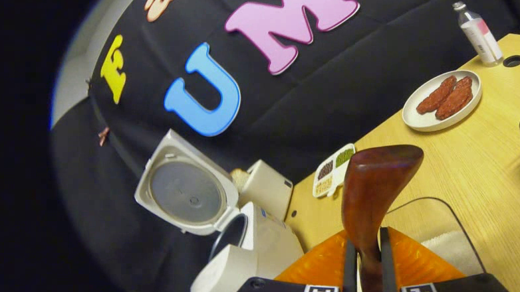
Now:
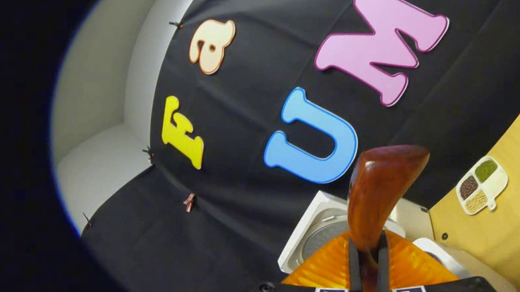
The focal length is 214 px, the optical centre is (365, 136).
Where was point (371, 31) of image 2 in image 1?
[280, 4]
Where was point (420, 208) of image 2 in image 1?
[284, 181]
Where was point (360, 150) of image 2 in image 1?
[242, 110]
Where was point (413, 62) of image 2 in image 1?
[308, 38]
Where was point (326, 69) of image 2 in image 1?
[232, 31]
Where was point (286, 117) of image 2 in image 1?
[188, 67]
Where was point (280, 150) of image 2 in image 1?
[178, 96]
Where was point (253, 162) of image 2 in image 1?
[155, 104]
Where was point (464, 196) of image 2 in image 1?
[319, 178]
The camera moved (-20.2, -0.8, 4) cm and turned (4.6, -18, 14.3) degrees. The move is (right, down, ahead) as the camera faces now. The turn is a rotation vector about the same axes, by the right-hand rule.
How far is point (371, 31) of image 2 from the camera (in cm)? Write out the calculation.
Same point in image 1: (280, 4)
Lens distortion: too large to triangulate
Depth ~ 55.7 cm
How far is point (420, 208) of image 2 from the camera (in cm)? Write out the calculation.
Same point in image 1: (284, 181)
Lens distortion: too large to triangulate
Depth ~ 73.3 cm
